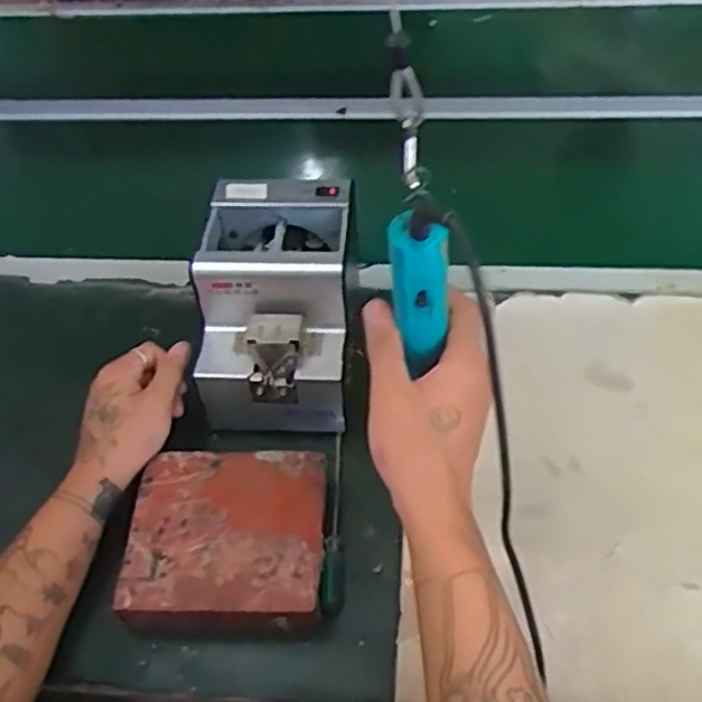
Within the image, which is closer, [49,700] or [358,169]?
[49,700]

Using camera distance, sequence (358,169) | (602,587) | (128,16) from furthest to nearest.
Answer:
(128,16), (358,169), (602,587)

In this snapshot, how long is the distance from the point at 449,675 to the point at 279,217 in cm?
39.3

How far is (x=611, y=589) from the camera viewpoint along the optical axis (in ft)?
1.77

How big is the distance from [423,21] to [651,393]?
80.5cm

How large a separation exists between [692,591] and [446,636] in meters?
0.23

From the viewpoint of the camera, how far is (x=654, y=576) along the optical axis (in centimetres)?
54.6

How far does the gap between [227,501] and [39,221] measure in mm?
917

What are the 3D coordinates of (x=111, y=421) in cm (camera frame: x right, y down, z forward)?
(-19.4, 5.7, 59.1)

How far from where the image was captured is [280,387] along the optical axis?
600mm

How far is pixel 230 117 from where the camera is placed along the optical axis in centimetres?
101.1

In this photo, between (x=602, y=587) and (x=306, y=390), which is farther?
(x=306, y=390)

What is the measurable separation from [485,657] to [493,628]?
0.053 feet

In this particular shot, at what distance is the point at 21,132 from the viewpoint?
42.56 inches

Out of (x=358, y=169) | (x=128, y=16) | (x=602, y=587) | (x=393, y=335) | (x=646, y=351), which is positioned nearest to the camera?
(x=393, y=335)

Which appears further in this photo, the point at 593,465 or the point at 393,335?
the point at 593,465

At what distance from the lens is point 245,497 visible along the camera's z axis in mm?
568

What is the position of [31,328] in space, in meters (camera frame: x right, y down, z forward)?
(-0.343, -0.024, 0.785)

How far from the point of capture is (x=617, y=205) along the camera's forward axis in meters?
1.92

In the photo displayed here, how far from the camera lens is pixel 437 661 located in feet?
1.36

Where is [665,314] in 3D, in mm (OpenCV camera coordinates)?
(310, -36, 720)

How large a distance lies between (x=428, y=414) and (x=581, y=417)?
26.3 cm

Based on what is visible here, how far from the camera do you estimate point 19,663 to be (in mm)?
479
